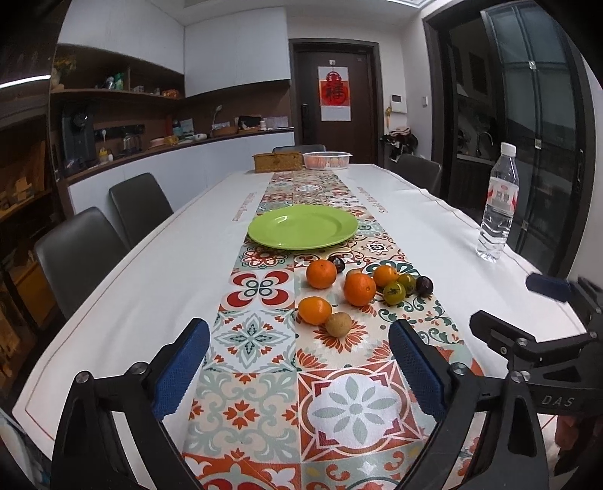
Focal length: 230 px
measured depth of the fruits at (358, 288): 26.2 cm
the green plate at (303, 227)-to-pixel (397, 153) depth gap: 155.3 cm
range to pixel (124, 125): 121.5 cm
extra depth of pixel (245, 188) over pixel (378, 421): 74.2 cm
